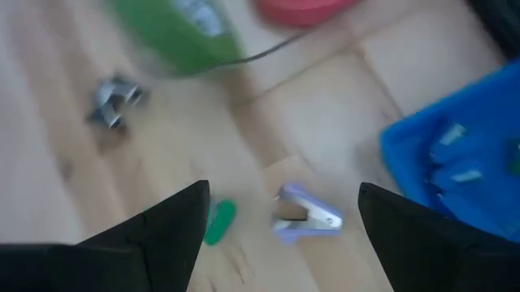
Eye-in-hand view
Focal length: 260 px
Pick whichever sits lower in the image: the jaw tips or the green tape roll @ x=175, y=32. the jaw tips
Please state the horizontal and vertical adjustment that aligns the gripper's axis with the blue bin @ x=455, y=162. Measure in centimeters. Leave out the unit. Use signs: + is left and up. [-13.4, -2.3]
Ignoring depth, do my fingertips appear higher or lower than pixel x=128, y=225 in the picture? higher
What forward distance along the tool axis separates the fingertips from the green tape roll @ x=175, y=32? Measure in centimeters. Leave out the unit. 6.4
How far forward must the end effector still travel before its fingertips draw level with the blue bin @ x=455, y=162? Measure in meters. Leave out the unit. 0.083
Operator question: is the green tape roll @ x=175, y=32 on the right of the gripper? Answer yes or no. no
